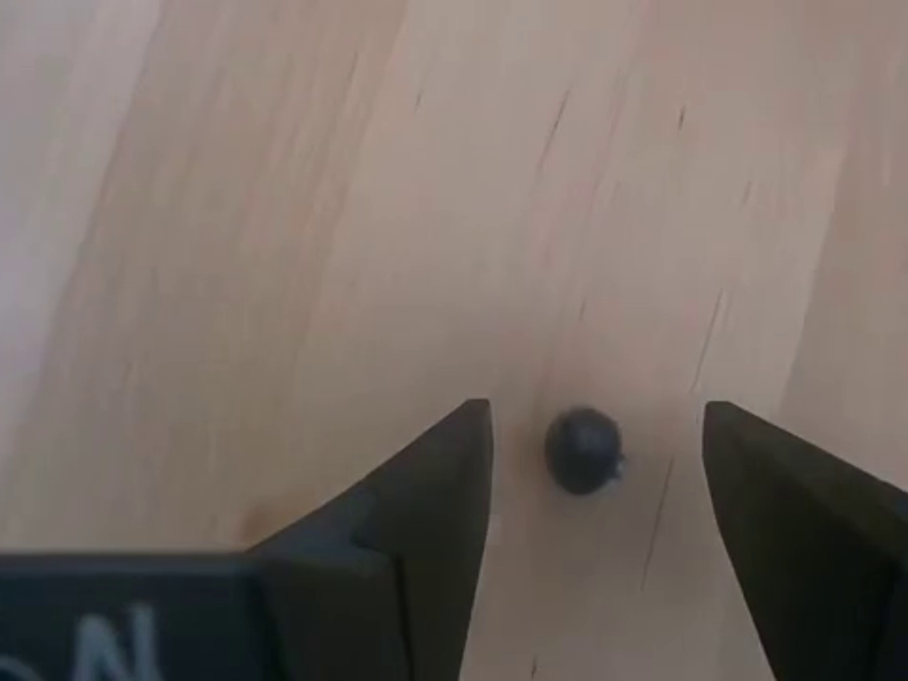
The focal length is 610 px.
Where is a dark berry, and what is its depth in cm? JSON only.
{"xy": [583, 451], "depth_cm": 11.1}
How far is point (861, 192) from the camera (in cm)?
12.0
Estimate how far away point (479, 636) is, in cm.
11.0
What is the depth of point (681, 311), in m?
0.116
